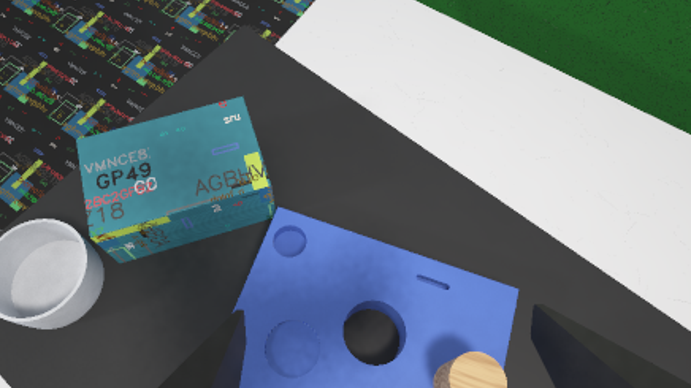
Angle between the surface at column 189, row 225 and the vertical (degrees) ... 0 degrees
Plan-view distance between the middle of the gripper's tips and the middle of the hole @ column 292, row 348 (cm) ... 4.5 centimetres
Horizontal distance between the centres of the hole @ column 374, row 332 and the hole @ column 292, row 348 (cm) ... 6.2 centimetres
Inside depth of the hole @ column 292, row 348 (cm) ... 0.3 centimetres
